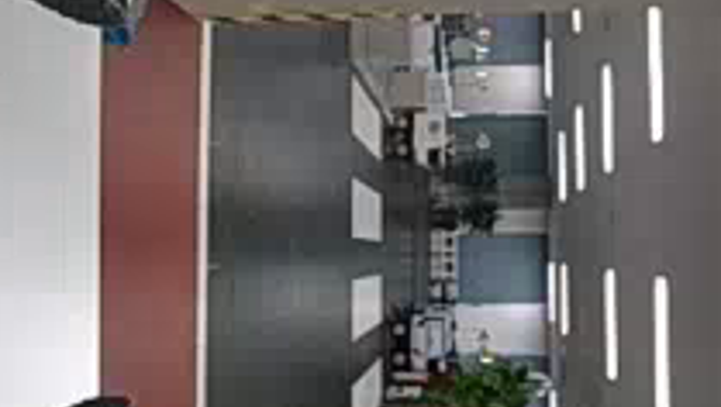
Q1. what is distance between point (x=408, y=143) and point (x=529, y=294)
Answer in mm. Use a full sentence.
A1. Measured point to point, point (x=408, y=143) and point (x=529, y=294) are 2489 millimetres apart.

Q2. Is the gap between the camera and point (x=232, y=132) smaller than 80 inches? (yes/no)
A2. no

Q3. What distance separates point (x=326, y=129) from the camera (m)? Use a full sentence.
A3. Measured from the camera, point (x=326, y=129) is 5.701 metres away.

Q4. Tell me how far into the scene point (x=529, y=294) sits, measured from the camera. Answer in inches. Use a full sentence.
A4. From the viewpoint of this photo, point (x=529, y=294) is 372.1 inches away.

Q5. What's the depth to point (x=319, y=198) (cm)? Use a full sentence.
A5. Point (x=319, y=198) has a depth from the camera of 548.4 centimetres.

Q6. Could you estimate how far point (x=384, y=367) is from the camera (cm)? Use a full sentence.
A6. Point (x=384, y=367) is at a depth of 877.6 centimetres.

